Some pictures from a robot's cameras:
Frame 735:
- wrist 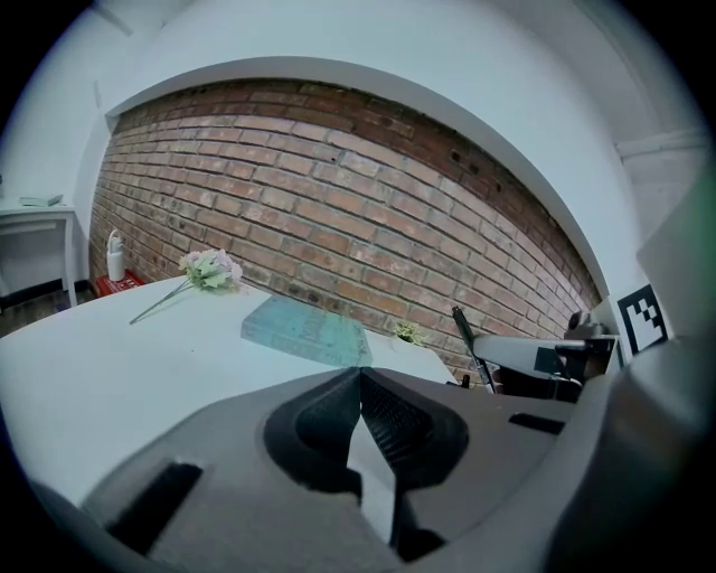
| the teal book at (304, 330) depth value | 321 mm |
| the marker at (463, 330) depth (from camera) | 160 mm |
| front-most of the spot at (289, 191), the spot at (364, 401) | the spot at (364, 401) |
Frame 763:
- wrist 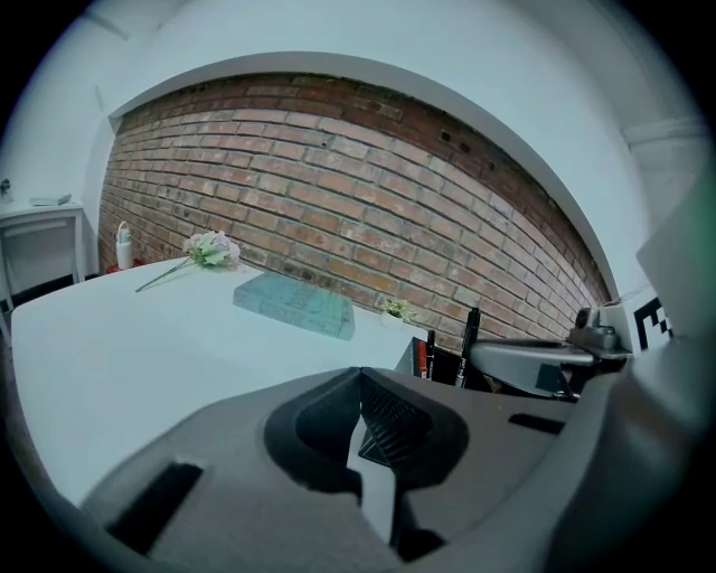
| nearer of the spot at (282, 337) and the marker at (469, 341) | the marker at (469, 341) |
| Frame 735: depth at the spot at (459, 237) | 479 mm |
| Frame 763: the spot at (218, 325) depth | 228 mm |
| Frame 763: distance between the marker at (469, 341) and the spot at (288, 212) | 541 mm |
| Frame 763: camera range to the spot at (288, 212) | 473 mm |
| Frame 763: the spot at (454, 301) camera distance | 542 mm |
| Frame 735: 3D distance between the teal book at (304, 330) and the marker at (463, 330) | 275 mm |
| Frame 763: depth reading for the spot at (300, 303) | 342 mm |
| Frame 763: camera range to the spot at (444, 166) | 432 mm |
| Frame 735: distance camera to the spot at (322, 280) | 491 mm |
